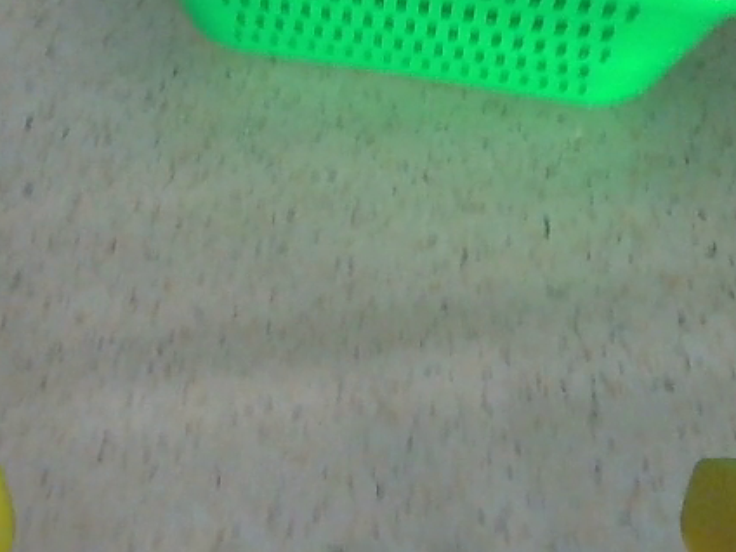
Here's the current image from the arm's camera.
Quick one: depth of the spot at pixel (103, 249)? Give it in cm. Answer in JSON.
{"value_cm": 23.5}
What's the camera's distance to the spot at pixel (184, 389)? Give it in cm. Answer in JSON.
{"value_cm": 21.7}
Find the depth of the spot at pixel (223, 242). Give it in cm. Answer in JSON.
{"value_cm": 23.9}
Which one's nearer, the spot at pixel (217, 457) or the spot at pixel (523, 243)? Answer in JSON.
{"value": "spot at pixel (217, 457)"}
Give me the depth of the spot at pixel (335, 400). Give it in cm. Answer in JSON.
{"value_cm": 21.8}
